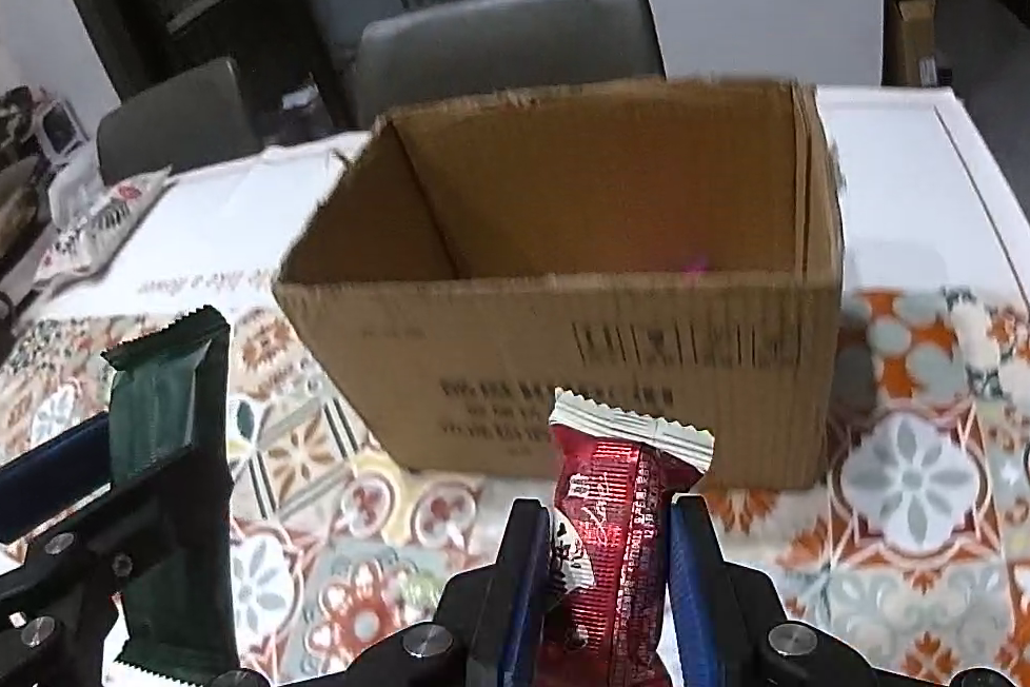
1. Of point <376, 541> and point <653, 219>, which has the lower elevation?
It's point <376, 541>.
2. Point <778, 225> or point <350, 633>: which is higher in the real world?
It's point <778, 225>.
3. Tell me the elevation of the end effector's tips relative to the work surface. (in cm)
I'd estimate 17.5 centimeters.
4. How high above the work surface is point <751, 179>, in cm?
Its height is 9.4 centimeters.
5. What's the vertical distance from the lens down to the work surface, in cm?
It's 29.3 centimeters up.
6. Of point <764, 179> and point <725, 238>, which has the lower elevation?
Point <725, 238> is lower.
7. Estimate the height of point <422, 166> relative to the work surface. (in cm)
It's 11.8 centimeters up.
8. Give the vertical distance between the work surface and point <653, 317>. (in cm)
Its height is 13.4 centimeters.
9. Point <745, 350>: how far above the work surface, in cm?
Its height is 11.8 centimeters.
